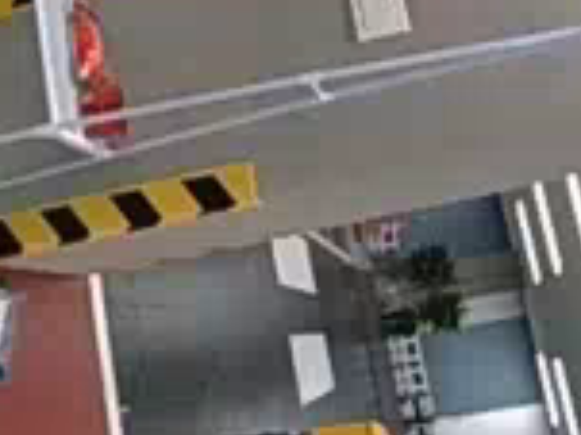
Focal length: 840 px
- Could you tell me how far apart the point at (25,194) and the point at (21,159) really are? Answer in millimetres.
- They're about 87 millimetres apart.
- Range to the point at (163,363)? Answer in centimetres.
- 351.4 centimetres, roughly.
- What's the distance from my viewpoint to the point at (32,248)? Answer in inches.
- 81.9 inches.
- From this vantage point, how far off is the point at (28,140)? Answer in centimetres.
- That's 203.2 centimetres.
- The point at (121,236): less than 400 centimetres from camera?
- Yes.
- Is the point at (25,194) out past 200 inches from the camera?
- No.
